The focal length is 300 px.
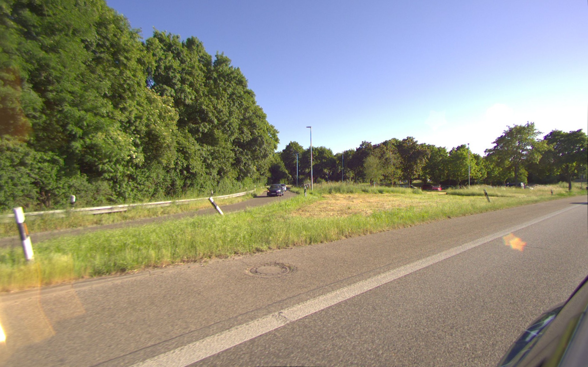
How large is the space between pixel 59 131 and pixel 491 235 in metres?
17.9

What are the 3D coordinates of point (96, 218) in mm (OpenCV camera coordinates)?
(-8446, 1634, 13257)

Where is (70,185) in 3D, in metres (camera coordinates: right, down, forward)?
(-10.62, 0.26, 14.67)

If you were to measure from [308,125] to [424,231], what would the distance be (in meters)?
32.0

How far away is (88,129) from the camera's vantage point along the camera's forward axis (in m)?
14.4

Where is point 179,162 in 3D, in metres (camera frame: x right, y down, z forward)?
(-8.10, -1.24, 22.34)

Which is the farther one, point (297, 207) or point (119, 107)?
point (119, 107)

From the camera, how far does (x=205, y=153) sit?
2717 cm

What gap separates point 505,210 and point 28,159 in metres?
22.8

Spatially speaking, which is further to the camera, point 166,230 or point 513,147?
point 513,147

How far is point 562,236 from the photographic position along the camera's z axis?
8.45 meters

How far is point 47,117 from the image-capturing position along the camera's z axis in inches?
559

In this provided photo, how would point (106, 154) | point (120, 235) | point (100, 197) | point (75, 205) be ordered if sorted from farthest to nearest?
point (100, 197), point (106, 154), point (75, 205), point (120, 235)

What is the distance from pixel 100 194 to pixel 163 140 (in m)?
4.39

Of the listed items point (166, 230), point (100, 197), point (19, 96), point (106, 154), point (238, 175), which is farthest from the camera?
point (238, 175)

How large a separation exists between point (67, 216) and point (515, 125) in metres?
74.7

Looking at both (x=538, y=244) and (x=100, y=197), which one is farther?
(x=100, y=197)

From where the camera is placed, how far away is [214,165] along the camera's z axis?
90.6 feet

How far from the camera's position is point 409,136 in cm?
7153

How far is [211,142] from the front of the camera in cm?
2990

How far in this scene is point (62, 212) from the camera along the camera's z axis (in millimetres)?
12262

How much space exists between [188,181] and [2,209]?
12.7m

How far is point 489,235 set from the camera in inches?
341
